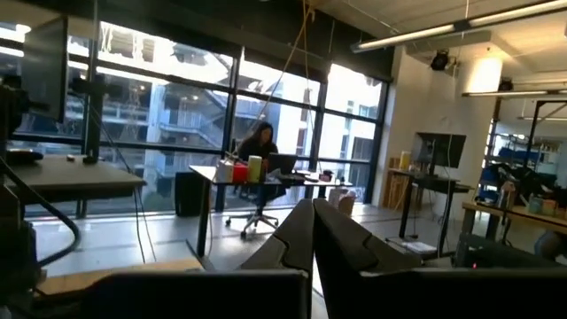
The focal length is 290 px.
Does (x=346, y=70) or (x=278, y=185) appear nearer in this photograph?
(x=278, y=185)

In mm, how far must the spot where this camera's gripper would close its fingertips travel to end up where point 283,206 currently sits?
4235

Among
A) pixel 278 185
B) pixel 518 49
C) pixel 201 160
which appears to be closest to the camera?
pixel 278 185

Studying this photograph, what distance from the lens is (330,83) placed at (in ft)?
14.77

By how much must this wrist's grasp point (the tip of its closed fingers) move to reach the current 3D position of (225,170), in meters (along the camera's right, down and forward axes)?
(-0.528, 0.076, 2.203)

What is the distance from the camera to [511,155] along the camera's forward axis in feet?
14.55

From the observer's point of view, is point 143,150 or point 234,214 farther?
point 234,214

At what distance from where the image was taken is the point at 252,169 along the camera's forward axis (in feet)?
8.01

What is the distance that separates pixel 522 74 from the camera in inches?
186.54

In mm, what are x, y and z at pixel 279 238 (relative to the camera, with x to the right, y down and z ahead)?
(-2, 20, 71)

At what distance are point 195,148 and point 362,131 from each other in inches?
113.12

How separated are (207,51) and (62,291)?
333.2cm

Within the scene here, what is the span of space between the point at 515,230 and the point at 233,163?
2930 mm

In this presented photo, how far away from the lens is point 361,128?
5013mm

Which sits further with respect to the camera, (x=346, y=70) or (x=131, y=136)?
(x=346, y=70)

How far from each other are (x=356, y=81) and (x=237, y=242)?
126.89 inches

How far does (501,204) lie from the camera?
2.48m

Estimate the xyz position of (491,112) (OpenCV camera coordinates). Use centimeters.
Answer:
(320.9, -74.4, 450.5)

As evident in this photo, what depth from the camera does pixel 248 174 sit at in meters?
2.43

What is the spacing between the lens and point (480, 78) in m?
4.61

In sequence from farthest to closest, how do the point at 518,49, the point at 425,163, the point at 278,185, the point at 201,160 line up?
the point at 518,49
the point at 201,160
the point at 425,163
the point at 278,185

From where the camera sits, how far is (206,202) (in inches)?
100.42

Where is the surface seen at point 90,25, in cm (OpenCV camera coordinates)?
(-191.8, -128.8, 272.2)

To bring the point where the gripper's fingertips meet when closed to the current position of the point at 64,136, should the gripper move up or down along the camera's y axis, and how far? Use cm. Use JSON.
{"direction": "up", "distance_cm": 24.4}

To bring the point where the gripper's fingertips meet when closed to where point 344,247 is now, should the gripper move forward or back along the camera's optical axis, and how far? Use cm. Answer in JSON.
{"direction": "back", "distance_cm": 4.2}

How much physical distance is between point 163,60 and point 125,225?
6.129 ft

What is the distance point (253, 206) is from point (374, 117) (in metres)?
2.68
